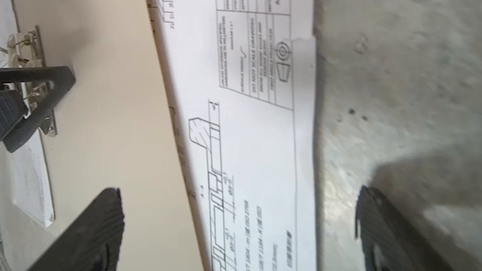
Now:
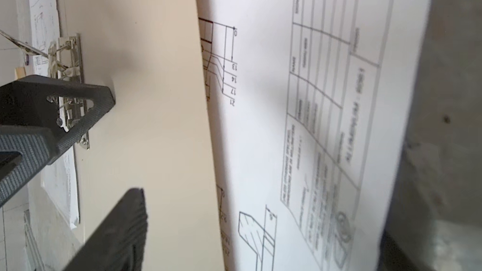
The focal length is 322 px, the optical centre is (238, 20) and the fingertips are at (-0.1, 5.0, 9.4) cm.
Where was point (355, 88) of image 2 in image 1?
out of view
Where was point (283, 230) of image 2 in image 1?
[225, 111]
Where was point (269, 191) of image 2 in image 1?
[210, 85]
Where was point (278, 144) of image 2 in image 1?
[212, 40]
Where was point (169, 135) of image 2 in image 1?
[128, 102]
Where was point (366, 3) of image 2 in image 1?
out of view
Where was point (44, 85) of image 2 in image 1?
[5, 72]
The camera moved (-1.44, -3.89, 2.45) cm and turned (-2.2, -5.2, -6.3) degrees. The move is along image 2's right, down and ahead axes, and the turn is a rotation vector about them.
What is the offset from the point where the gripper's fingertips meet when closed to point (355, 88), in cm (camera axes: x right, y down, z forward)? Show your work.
In image 1: out of view, so can't triangulate
Depth by eye ≈ 9.3 cm
Right of the camera ≈ 3.4 cm
Down from the camera ≈ 1.8 cm
Offset = (right, down, depth) - fingertips = (3.4, 1.8, 9.3) - (-0.1, 5.0, 9.4) = (3.5, -3.2, -0.1) cm
Between the fingers? no
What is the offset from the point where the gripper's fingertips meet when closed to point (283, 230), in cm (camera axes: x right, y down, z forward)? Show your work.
In image 1: (225, 111)
Lens distortion: small
Without the rotation = (225, 111) rotated by (2.2, 5.2, 6.3) degrees = (245, 97)
Parallax in y = 97 - 230 = -133 px
Pixels from centre = 97 - 20 = 77 px
Depth = (focal length × move down - pixels from centre × move ahead) / parallax = (322 × (-3.89) - 77 × 2.45) / (-133) = (-1252.58 - 188.65) / (-133) = -1441.23 / (-133) = 10.8 cm
Right of the camera ≈ 1.5 cm
Down from the camera ≈ 6.6 cm
Offset = (right, down, depth) - fingertips = (1.5, 6.6, 10.8) - (-0.1, 5.0, 9.4) = (1.6, 1.6, 1.4) cm
Between the fingers? no
